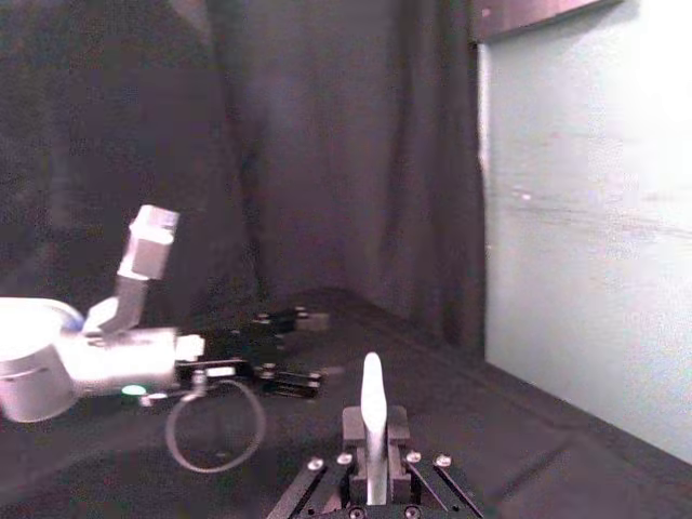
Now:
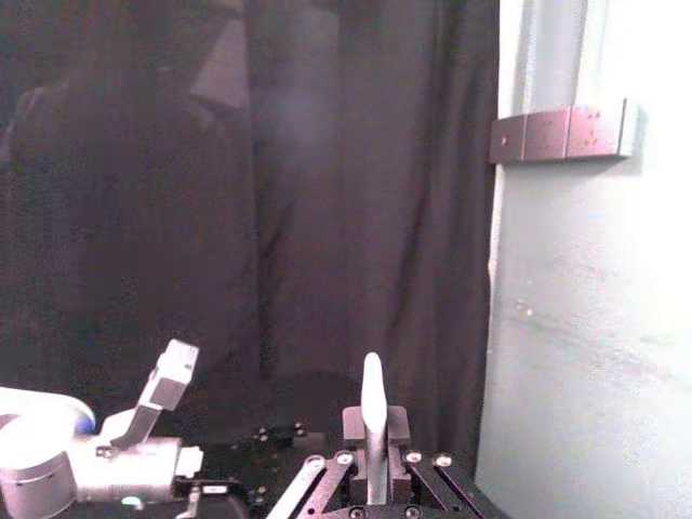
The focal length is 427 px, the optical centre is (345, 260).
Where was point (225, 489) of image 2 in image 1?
[231, 370]
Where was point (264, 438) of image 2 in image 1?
[265, 321]
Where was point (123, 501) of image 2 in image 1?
[125, 390]
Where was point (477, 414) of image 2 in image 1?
[481, 310]
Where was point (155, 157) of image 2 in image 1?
[109, 67]
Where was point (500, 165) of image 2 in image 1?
[483, 44]
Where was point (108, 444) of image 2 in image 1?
[97, 330]
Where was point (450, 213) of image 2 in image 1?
[435, 104]
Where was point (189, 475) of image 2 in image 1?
[191, 359]
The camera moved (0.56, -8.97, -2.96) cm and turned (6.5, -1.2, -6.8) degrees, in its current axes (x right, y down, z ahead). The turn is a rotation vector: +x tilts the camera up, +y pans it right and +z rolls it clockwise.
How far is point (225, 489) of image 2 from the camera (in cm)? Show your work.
Same point in image 1: (231, 370)
Lens distortion: small
With the camera's turn undone = (231, 370) rotated by (-6.5, 1.2, 6.8) degrees = (221, 408)
Disparity in y = 408 - 489 = -81 px
Pixels from centre = 408 - 260 = 148 px
Depth = (focal length * move down - pixels from centre * move ahead) / disparity = (427 * (-8.97) - 148 * (-2.96)) / (-81) = (-3830.19 - (-438.08)) / (-81) = -3392.11 / (-81) = 41.9 cm
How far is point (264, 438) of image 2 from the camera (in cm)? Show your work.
Same point in image 1: (265, 321)
Lens distortion: small
With the camera's turn undone = (265, 321) rotated by (-6.5, 1.2, 6.8) degrees = (263, 361)
Disparity in y = 361 - 438 = -77 px
Pixels from centre = 361 - 260 = 101 px
Depth = (focal length * move down - pixels from centre * move ahead) / disparity = (427 * (-8.97) - 101 * (-2.96)) / (-77) = (-3830.19 - (-298.96)) / (-77) = -3531.23 / (-77) = 45.9 cm
